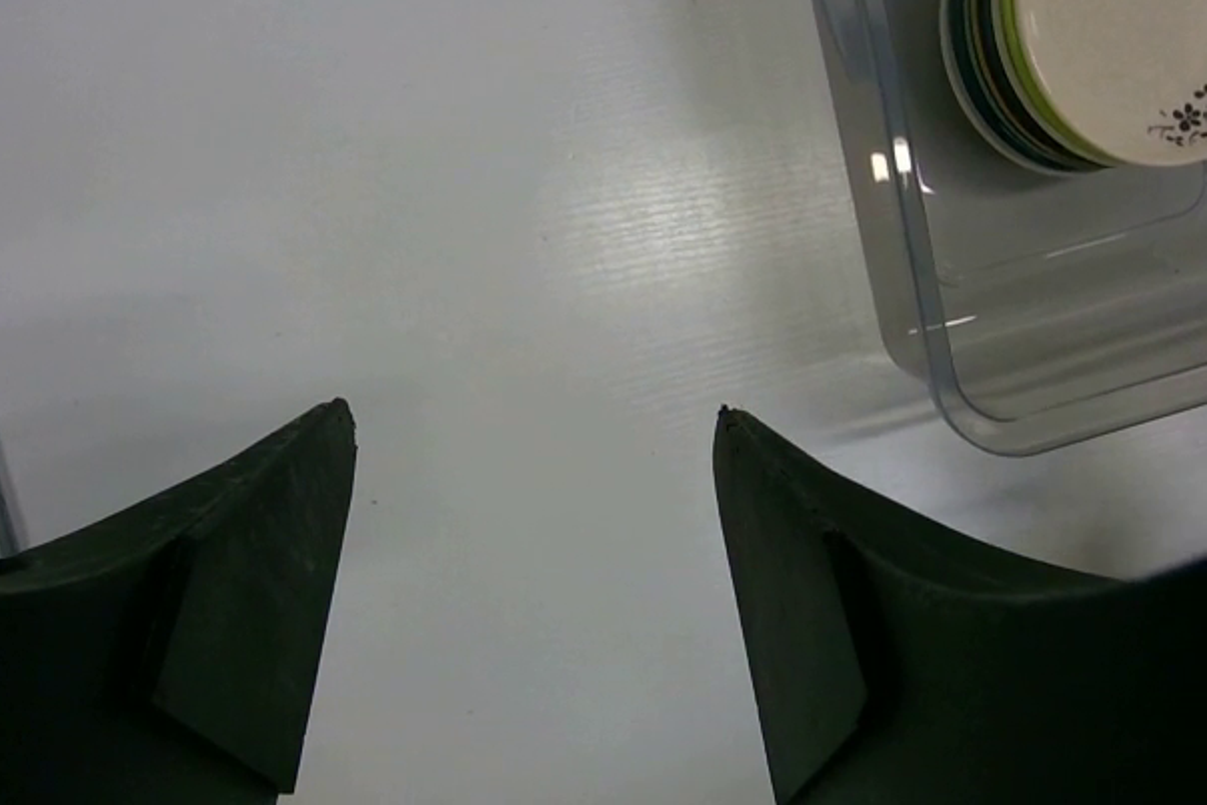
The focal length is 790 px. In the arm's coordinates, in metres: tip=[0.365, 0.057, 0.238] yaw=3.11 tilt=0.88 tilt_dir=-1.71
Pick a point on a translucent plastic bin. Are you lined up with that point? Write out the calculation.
Translucent plastic bin: at (867, 149)
Going straight down, the gripper lands at: (497, 368)
Error right in the image ≈ 0.189 m
Error up in the image ≈ 0.107 m
Image right, in the arm's axes = (cos(yaw), sin(yaw)) = (cos(3.11), sin(3.11)) = (-1.000, 0.032)
Image up, in the arm's axes = (-sin(yaw), cos(yaw)) = (-0.032, -1.000)
Move = error right * image right + error up * image up = 0.189 * (-1.000, 0.032) + 0.107 * (-0.032, -1.000) = (-0.192, -0.101) m
Goal = tip + move = (0.365, 0.057) + (-0.192, -0.101) = (0.173, -0.044) m
Length of the move = sqrt((-0.192)^2 + (-0.101)^2) = 0.217 m
Lined up (within 0.02 m)? 0.217 >= 0.02, so no
